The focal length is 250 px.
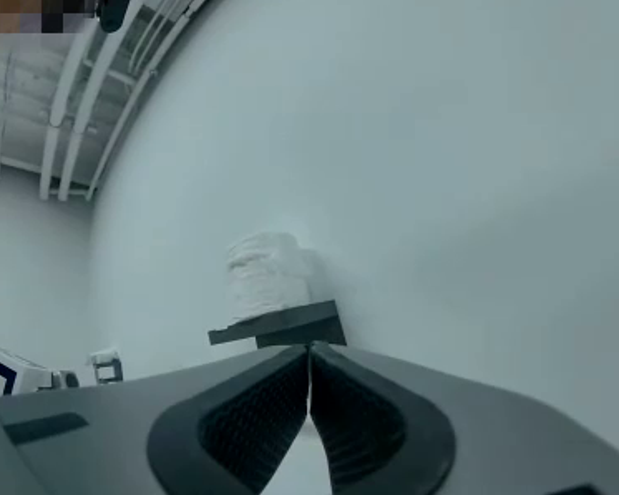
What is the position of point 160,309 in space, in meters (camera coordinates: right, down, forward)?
(-0.428, 0.187, 0.660)

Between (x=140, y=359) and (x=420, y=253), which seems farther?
(x=140, y=359)

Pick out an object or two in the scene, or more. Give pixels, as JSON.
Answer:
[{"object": "holder", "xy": [279, 331]}]

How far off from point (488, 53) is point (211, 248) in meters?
0.58

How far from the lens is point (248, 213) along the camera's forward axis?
45.6 centimetres

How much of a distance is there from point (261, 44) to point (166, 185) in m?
0.51

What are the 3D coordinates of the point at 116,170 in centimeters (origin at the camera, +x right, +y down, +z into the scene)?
(-122.2, -45.8, 130.5)

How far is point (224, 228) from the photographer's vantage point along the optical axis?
496 millimetres

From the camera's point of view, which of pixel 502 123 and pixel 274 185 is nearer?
pixel 502 123

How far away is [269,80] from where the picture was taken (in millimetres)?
467

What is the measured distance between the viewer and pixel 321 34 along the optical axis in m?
0.39

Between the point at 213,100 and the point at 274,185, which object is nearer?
the point at 274,185

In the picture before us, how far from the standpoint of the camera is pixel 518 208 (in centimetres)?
21.0

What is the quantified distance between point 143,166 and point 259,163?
803mm

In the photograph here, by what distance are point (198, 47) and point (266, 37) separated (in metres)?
0.53

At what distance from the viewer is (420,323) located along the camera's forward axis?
0.26 meters

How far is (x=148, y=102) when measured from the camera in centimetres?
109.3

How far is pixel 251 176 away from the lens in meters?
0.46
